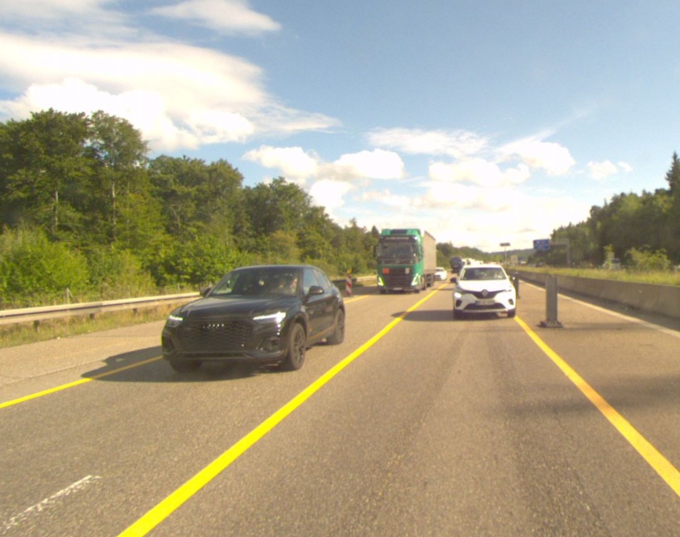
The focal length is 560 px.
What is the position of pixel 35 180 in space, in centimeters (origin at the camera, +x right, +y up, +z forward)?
(-3512, 1063, 7862)

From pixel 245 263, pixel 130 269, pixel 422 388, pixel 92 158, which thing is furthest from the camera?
pixel 92 158

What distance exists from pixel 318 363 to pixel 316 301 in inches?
44.4

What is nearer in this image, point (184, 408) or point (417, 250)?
point (184, 408)

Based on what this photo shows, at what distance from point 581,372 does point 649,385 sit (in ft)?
4.09

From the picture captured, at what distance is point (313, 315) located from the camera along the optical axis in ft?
32.3

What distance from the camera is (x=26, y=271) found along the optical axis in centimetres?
2633

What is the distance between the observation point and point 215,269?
40432mm

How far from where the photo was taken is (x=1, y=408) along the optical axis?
8.20m

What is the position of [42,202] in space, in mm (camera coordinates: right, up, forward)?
(-35259, 8156, 80538)

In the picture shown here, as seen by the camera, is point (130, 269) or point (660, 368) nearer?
point (660, 368)

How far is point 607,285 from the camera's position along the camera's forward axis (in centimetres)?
2149

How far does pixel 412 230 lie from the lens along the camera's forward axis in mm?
32606

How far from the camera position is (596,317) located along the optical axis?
15.2 meters

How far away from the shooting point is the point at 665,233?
70.8 m

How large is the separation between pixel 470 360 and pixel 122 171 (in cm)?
8397

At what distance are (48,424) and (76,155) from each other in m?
79.4

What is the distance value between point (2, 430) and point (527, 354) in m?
7.48

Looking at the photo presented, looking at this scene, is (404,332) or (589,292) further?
(589,292)

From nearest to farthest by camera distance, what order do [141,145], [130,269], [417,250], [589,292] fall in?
[589,292]
[417,250]
[130,269]
[141,145]

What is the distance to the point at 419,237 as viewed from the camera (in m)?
32.1

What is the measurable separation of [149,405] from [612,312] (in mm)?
14151

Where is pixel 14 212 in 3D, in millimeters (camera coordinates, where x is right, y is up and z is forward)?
(-38265, 6858, 80555)
